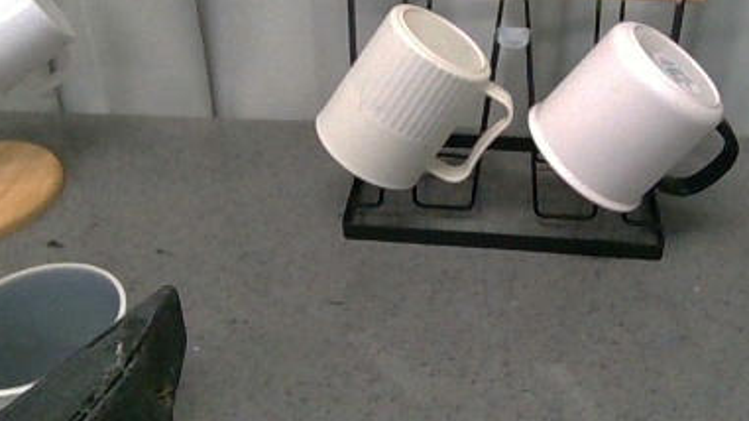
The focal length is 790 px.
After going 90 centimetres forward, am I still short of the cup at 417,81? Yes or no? no
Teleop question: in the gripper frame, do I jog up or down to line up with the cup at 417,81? down
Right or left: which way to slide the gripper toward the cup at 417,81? left
